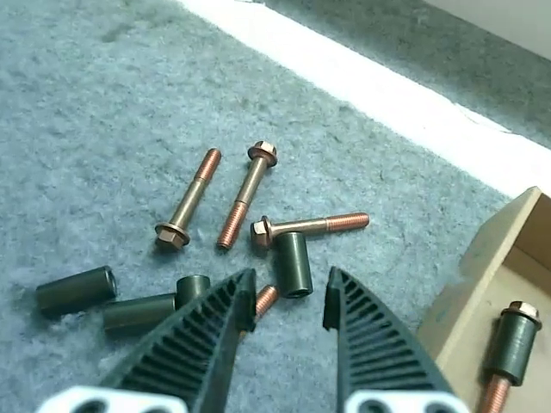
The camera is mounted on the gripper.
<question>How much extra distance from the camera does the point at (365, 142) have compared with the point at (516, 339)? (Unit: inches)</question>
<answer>3.1</answer>
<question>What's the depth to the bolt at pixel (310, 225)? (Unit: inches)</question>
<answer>9.3</answer>
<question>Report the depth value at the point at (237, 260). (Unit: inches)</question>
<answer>9.1</answer>
